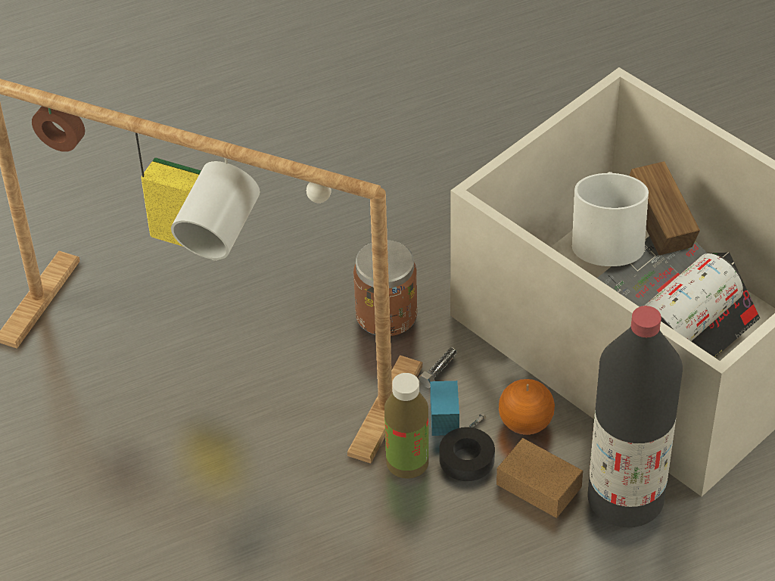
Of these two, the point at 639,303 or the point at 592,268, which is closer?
the point at 639,303

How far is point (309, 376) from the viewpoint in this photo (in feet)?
7.72

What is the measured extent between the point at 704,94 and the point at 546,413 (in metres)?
0.65

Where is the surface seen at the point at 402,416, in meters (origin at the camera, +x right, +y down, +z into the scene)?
(0.017, 0.141, 2.168)

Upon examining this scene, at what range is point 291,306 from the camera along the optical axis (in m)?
2.43

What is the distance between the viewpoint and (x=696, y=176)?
237.6cm

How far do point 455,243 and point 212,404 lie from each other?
13.81 inches

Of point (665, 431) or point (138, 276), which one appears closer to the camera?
point (665, 431)

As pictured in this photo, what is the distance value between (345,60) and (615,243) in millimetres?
640

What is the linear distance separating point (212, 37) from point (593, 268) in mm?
697

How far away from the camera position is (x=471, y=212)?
224.5cm

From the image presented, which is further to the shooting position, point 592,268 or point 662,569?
point 592,268

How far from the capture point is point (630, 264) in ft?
7.58

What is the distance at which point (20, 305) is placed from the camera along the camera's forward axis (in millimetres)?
2426

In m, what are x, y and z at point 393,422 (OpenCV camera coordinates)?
(0.007, 0.149, 2.175)

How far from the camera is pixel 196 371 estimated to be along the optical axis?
7.749 feet

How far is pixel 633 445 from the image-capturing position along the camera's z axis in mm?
2081
